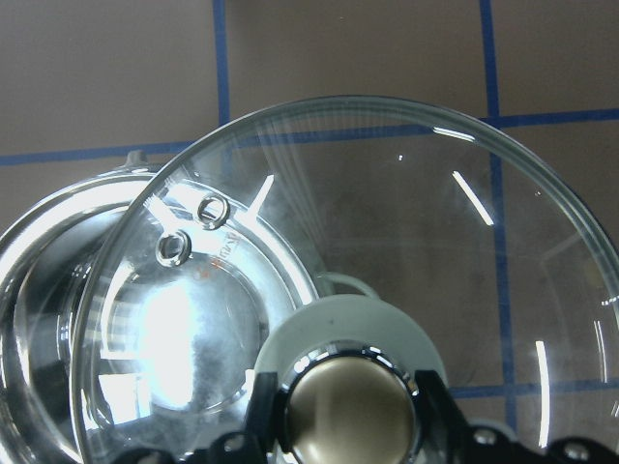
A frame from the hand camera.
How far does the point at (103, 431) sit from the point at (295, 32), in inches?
13.7
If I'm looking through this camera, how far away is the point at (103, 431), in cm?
21.0
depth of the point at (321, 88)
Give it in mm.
404
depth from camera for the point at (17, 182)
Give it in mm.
414
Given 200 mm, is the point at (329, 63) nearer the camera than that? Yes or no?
no
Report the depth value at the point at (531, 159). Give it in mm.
199
